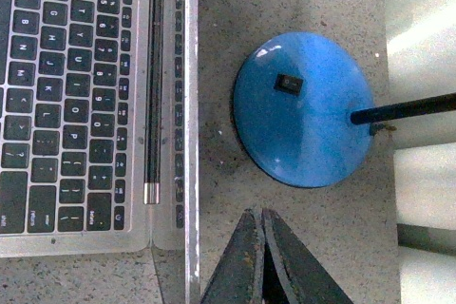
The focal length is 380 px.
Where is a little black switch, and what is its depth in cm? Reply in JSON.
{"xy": [293, 82], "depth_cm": 30.3}
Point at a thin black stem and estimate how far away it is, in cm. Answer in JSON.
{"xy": [438, 105], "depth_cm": 24.5}
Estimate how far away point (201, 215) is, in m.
0.299
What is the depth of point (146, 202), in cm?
27.9
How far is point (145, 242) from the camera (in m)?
0.275
